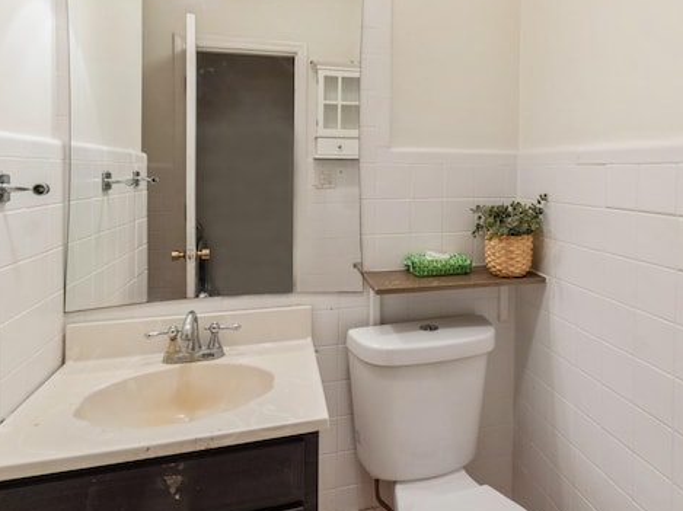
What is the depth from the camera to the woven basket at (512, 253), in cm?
157.1
